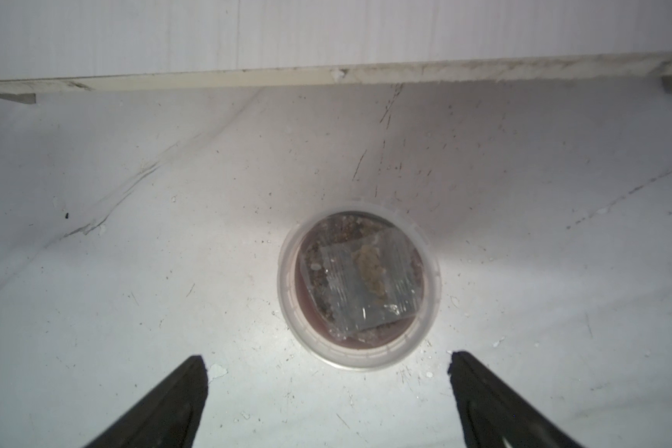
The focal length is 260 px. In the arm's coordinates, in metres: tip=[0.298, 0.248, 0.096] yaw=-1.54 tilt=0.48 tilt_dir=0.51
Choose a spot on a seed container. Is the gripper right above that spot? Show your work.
Seed container: pixel (358, 290)
Going straight down, the gripper lands at: (339, 339)
Offset right in the picture ≈ 0.009 m
Offset up in the picture ≈ 0.022 m
Picture right, in the arm's axes = (cos(yaw), sin(yaw)) = (cos(-1.54), sin(-1.54)) = (0.031, -1.000)
Picture up, in the arm's axes = (-sin(yaw), cos(yaw)) = (1.000, 0.031)
Move = offset right * picture right + offset up * picture up = 0.009 * (0.031, -1.000) + 0.022 * (1.000, 0.031) = (0.022, -0.008) m
New position = tip + move = (0.298, 0.248) + (0.022, -0.008) = (0.320, 0.240) m
Distance to move = sqrt(0.022^2 + (-0.008)^2) = 0.023 m
Lined up (within 0.02 m)? 0.023 >= 0.02, so no
